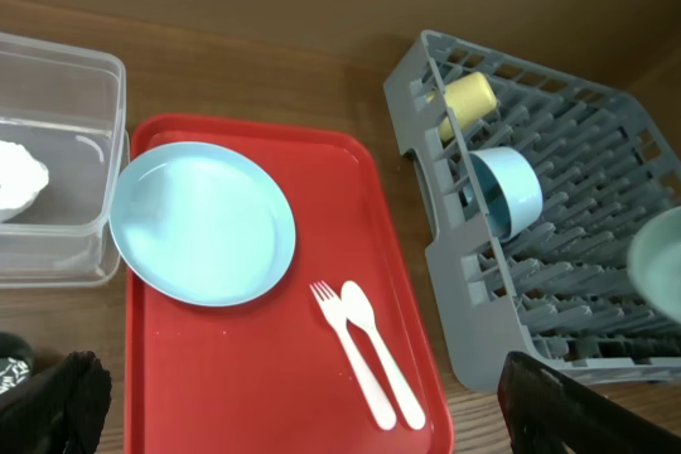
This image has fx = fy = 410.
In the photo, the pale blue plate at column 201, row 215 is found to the left of the gripper.
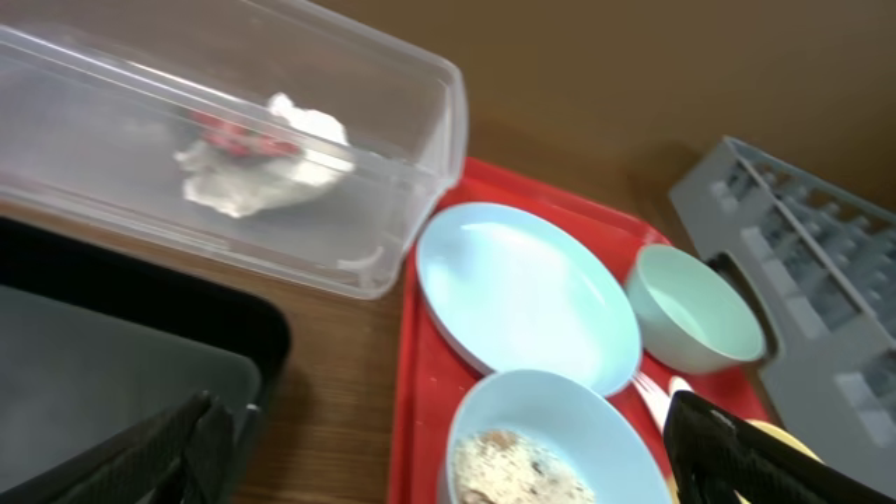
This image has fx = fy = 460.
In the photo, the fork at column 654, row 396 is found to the right of the gripper.
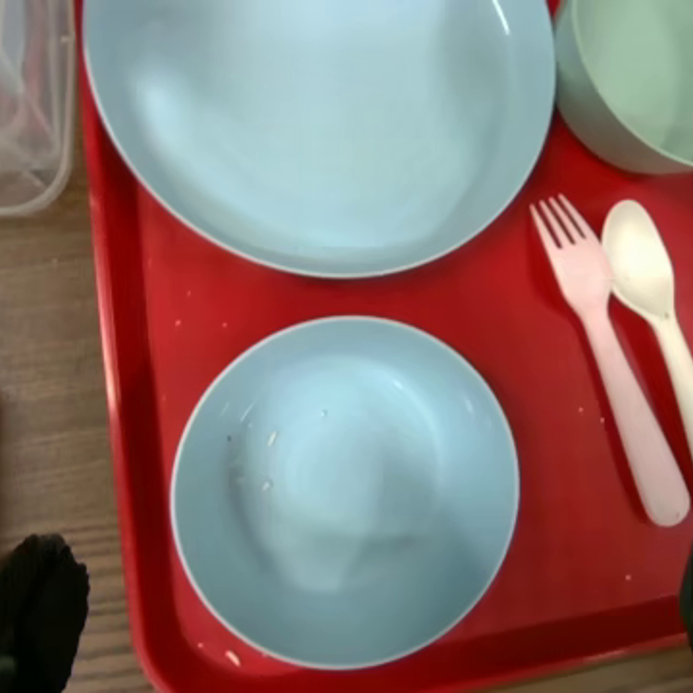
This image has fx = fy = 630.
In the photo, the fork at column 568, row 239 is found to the right of the gripper.
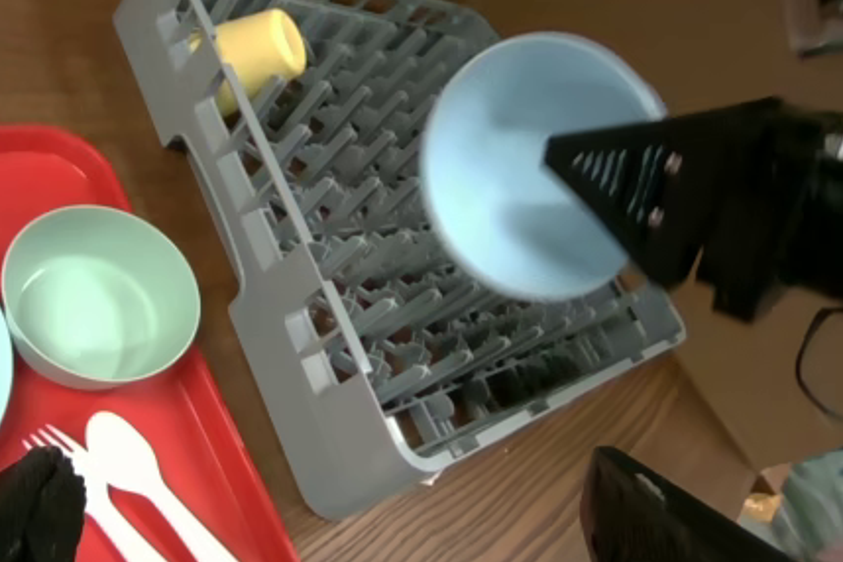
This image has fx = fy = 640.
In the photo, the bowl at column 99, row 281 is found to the left of the gripper.
